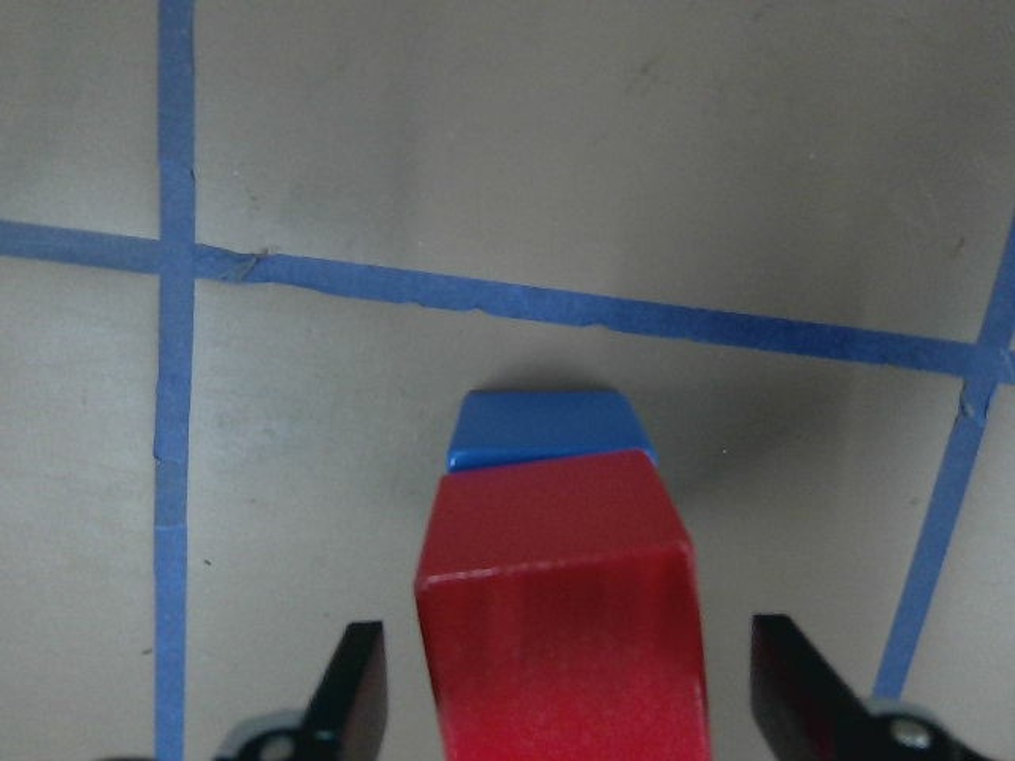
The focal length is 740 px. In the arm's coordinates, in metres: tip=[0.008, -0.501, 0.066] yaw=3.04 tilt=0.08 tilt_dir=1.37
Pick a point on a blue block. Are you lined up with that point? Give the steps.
Blue block: pixel (549, 428)
Where the gripper would land: (564, 645)
Offset right in the picture ≈ -0.001 m
Offset up in the picture ≈ 0.039 m
Picture right, in the arm's axes = (cos(yaw), sin(yaw)) = (cos(3.04), sin(3.04)) = (-0.995, 0.101)
Picture up, in the arm's axes = (-sin(yaw), cos(yaw)) = (-0.101, -0.995)
Move = offset right · picture right + offset up · picture up = -0.001 · (-0.995, 0.101) + 0.039 · (-0.101, -0.995) = (-0.003, -0.039) m
Goal = tip + move = (0.008, -0.501) + (-0.003, -0.039) = (0.005, -0.540) m
Length of the move = √((-0.003)² + (-0.039)²) = 0.039 m
Lined up (within 0.02 m)? 0.039 ≥ 0.02, so no
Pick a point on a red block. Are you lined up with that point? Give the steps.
Red block: pixel (555, 609)
Where the gripper would land: (564, 645)
Offset right in the picture ≈ -0.003 m
Offset up in the picture ≈ 0.023 m
Picture right, in the arm's axes = (cos(yaw), sin(yaw)) = (cos(3.04), sin(3.04)) = (-0.995, 0.101)
Picture up, in the arm's axes = (-sin(yaw), cos(yaw)) = (-0.101, -0.995)
Move = offset right · picture right + offset up · picture up = -0.003 · (-0.995, 0.101) + 0.023 · (-0.101, -0.995) = (0.001, -0.023) m
Goal = tip + move = (0.008, -0.501) + (0.001, -0.023) = (0.009, -0.524) m
Length of the move = √(0.001² + (-0.023)²) = 0.023 m
Lined up (within 0.02 m)? 0.023 ≥ 0.02, so no
